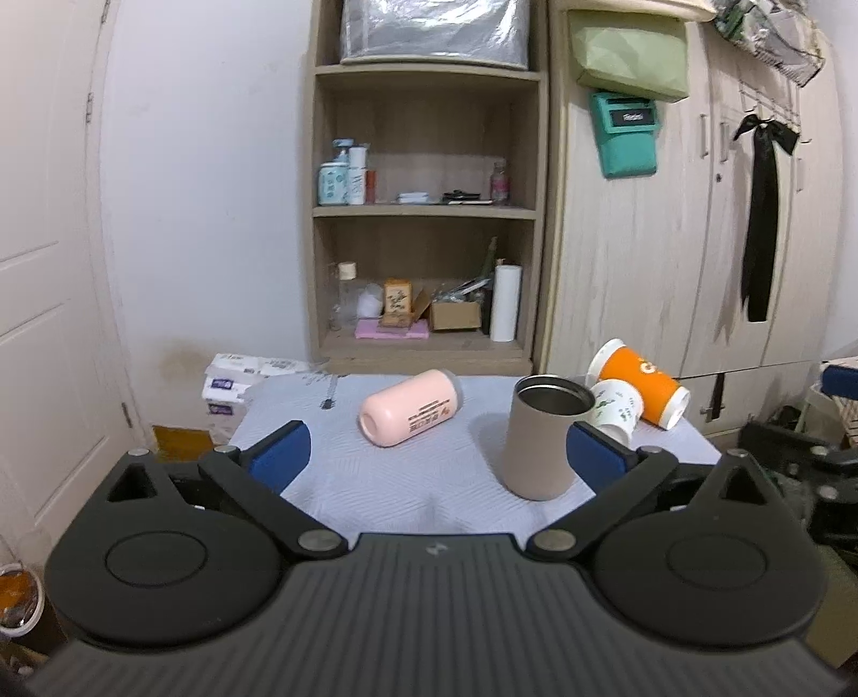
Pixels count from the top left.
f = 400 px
Question: hey which is further back, the orange paper cup at [665, 398] or the taupe metal cup at [534, 470]
[1] the taupe metal cup [2] the orange paper cup
Answer: [2]

Question: Give your best guess for how wide the pink bottle is.
[1] 5.9 centimeters [2] 3.0 centimeters
Answer: [1]

Question: I need the length of the pink bottle.
[1] 18.9 centimeters [2] 12.2 centimeters
Answer: [2]

Question: What's the z-distance of the pink bottle from the camera?
[1] 42.3 centimeters [2] 64.4 centimeters
Answer: [1]

